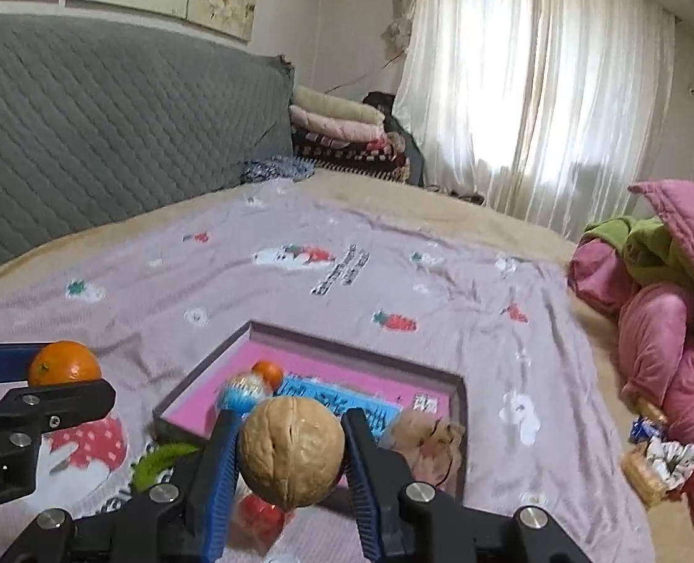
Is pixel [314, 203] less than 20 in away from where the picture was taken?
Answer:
nope
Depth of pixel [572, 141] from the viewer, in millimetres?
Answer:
approximately 2417 mm
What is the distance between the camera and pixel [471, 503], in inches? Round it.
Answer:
approximately 13 in
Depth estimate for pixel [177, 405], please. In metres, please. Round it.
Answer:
approximately 0.36 m
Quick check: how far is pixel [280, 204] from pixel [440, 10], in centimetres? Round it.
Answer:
approximately 236 cm
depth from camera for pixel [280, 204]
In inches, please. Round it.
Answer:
approximately 43 in
